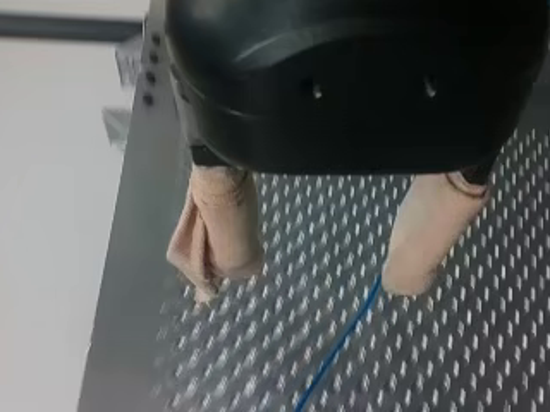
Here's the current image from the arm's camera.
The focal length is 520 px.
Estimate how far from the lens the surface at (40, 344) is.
Approximately 381 mm.

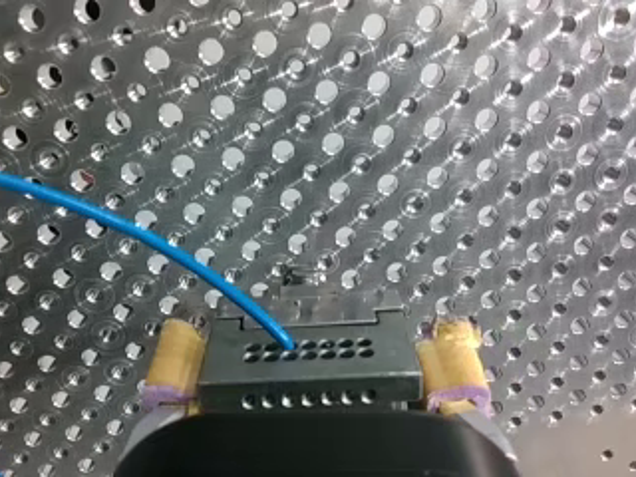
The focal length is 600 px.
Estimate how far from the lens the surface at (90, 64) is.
Approximately 215 mm.

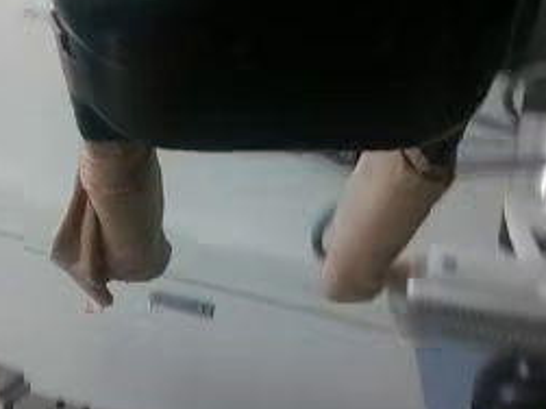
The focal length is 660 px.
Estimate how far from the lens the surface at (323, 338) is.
Approximately 1121 mm.

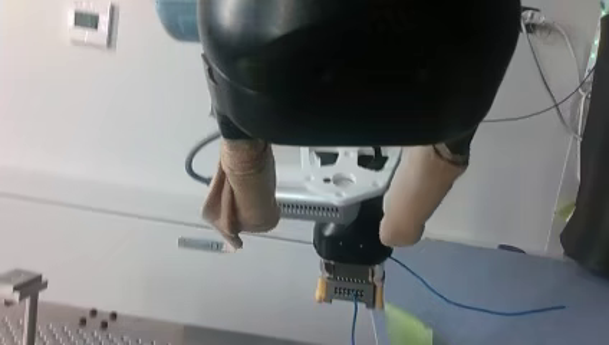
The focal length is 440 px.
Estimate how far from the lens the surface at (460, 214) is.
Approximately 1276 mm.

